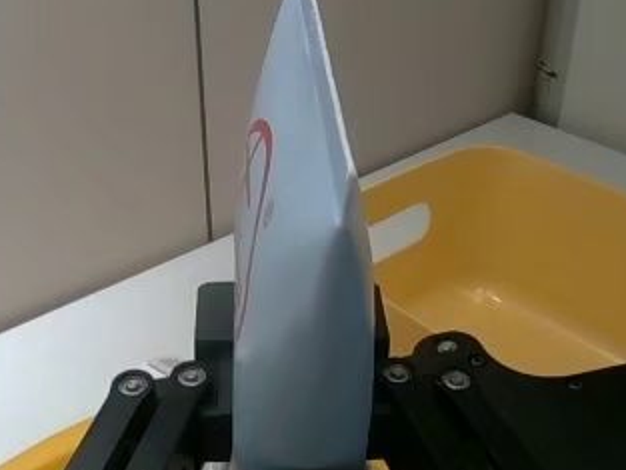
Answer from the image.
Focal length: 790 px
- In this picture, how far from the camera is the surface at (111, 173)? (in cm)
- 58.8 centimetres
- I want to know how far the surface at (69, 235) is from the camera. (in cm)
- 58.2 centimetres
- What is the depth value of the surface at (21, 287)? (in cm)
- 56.7 centimetres
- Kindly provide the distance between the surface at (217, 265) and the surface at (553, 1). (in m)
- 0.514 metres
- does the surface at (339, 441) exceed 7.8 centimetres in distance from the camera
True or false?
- true
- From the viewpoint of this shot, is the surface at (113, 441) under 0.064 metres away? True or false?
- false
